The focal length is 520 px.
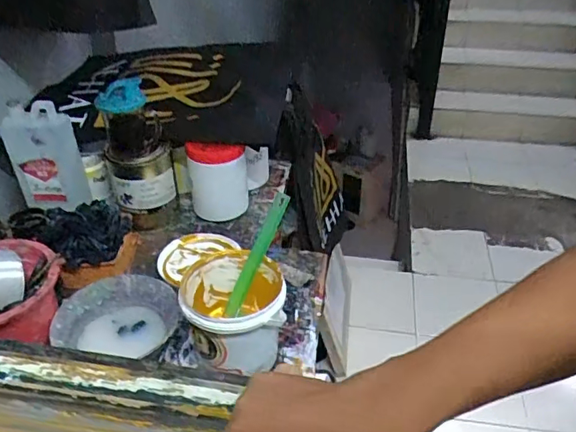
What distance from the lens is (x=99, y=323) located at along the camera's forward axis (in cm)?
70.9

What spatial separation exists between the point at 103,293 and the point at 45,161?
277 mm

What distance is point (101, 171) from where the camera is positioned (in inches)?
37.84

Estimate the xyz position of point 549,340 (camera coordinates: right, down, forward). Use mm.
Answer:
(168, 80, 335)

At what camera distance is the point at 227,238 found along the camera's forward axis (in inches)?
34.84

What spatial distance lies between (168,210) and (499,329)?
0.709m

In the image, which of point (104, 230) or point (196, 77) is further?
point (196, 77)

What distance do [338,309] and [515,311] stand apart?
4.756 ft

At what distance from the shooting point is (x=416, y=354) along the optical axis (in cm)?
33.7

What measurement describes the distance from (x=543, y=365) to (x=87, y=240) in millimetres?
631

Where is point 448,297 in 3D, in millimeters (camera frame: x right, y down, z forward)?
(628, 317, 2044)

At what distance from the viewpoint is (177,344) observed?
28.34 inches

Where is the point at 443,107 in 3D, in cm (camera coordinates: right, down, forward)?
(81.2, -56.8, 273.6)

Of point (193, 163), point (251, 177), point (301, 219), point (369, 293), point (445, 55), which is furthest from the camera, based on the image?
point (445, 55)

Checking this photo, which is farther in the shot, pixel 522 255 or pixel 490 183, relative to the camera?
pixel 490 183

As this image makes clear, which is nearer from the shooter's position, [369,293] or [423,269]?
[369,293]

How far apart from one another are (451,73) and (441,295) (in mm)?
1193

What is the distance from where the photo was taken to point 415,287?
1982mm

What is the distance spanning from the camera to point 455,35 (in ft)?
8.196

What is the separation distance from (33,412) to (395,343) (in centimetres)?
150.3

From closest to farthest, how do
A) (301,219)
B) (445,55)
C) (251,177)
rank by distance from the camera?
1. (251,177)
2. (301,219)
3. (445,55)

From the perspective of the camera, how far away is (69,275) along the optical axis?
0.781 meters

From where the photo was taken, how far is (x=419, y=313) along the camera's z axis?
1996 millimetres
